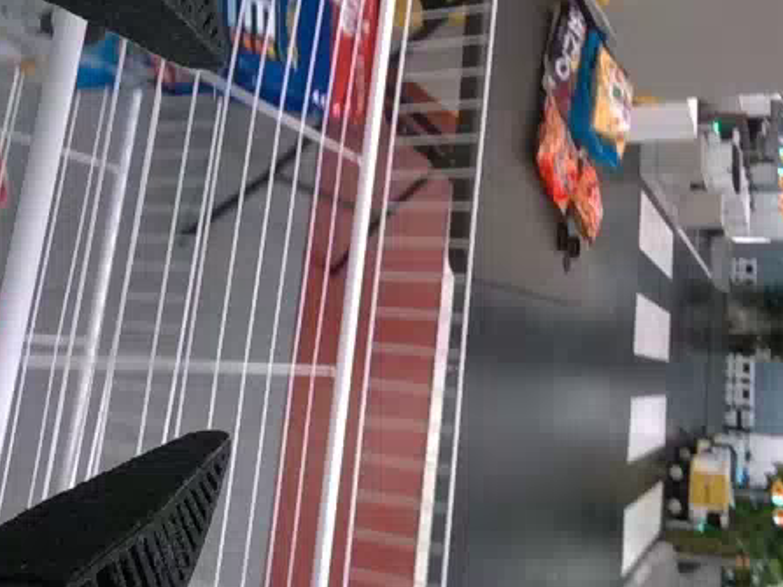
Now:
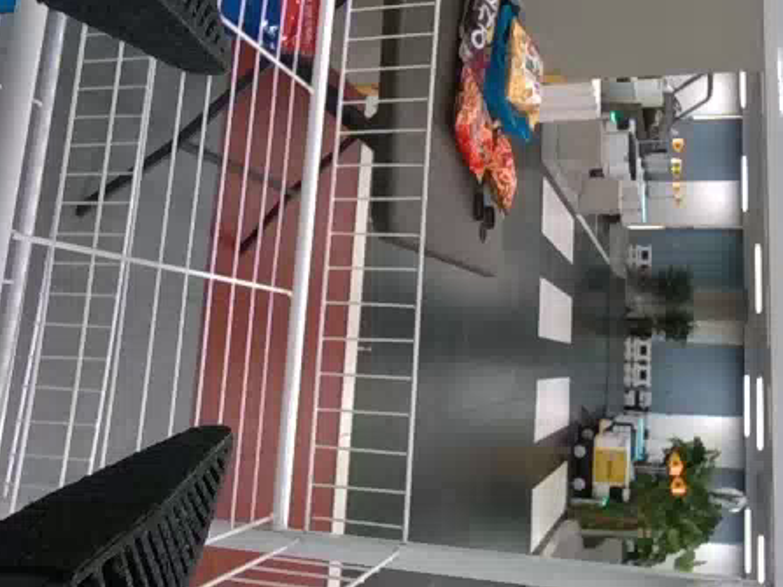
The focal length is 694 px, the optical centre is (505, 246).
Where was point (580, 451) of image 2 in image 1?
[676, 472]
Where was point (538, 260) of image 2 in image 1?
[635, 275]
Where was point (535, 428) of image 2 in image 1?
[628, 447]
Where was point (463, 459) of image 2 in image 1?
[552, 479]
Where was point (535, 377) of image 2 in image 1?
[629, 395]
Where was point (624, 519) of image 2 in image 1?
[722, 546]
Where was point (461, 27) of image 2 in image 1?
[545, 56]
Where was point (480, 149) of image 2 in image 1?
[564, 180]
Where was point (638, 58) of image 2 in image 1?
[736, 77]
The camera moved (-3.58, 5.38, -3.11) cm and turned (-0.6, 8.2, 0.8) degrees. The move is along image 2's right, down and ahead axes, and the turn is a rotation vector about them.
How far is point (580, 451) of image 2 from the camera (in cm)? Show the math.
In image 1: (676, 472)
Lens distortion: small
With the camera's turn undone = (676, 472) rotated by (0.6, -8.2, -0.8) degrees = (576, 457)
Parallax in y = 457 - 451 = 6 px, too small to triangulate
Depth by eye ≈ 783.7 cm
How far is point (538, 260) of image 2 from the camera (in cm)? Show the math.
In image 1: (635, 275)
Lens distortion: small
With the camera's turn undone = (635, 275) rotated by (0.6, -8.2, -0.8) degrees = (535, 266)
Parallax in y = 266 - 260 = 6 px, too small to triangulate
Depth by eye ≈ 618.0 cm
